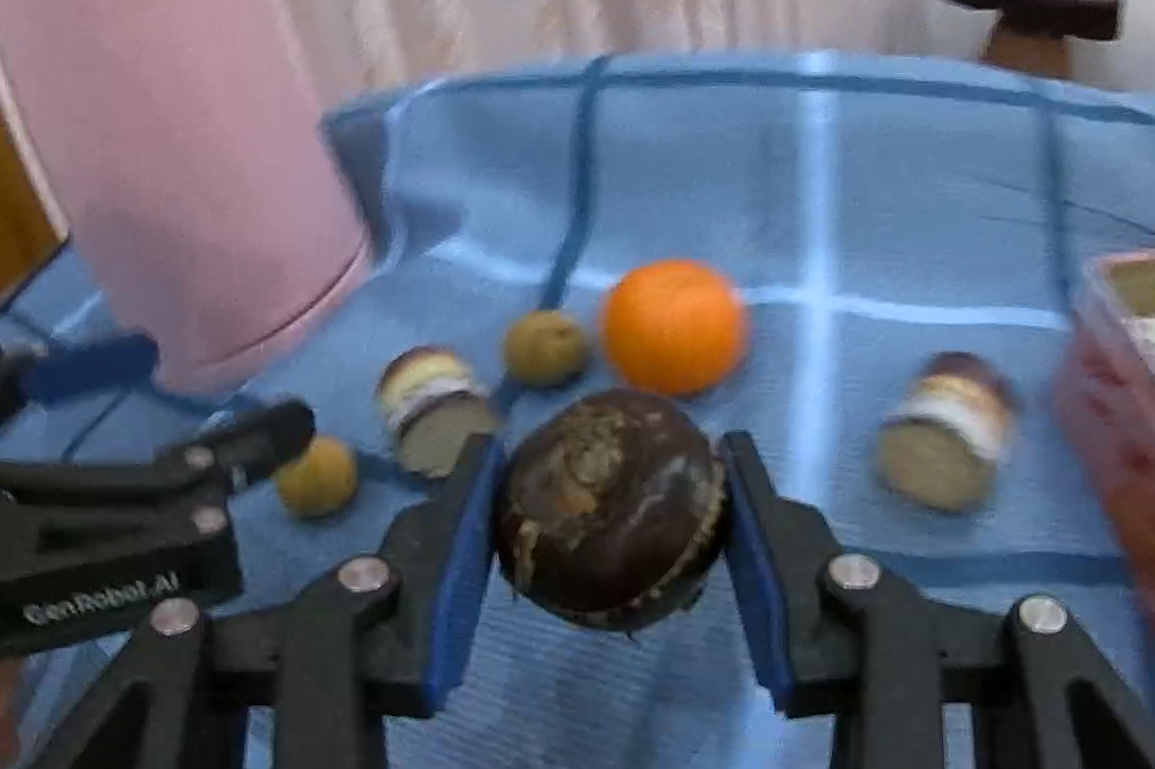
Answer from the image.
Input: Quick one: is the brown fruit at (608, 513) under 2 inches wide?
Output: Yes.
